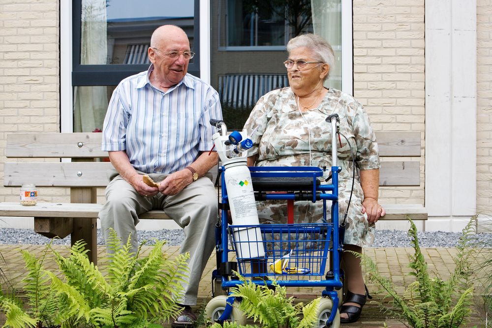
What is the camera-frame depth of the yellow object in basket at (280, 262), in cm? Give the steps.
Opposite edges: (269, 266), (291, 251)
Actual size across the line of sight ≈ 13.5 cm
Size in pixels = √((291 - 269)² + (266 - 251)²) = 27 px
Focal length ≈ 630 px
Depth = focal length · actual size / size in pixels = 630 · 13.5 / 27 = 315.0 cm
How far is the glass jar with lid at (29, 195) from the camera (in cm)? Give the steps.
Opposite edges: (28, 184), (28, 205)
Actual size across the line of sight ≈ 14.8 cm
Size in pixels = 205 - 184 = 21 px
Depth = focal length · actual size / size in pixels = 630 · 14.8 / 21 = 444.0 cm
